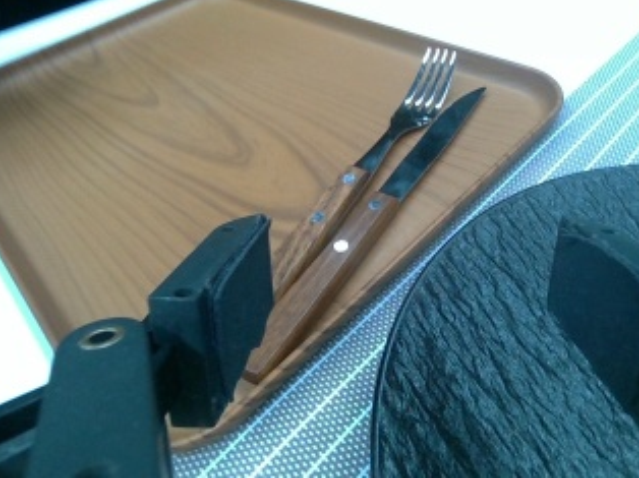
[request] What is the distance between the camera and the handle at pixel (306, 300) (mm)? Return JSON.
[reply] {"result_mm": 165}
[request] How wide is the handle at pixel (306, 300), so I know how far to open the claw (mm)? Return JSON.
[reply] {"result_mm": 14}
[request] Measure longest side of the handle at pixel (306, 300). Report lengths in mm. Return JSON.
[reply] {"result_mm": 95}
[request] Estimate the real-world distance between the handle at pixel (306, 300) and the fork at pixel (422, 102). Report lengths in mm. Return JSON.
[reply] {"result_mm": 144}
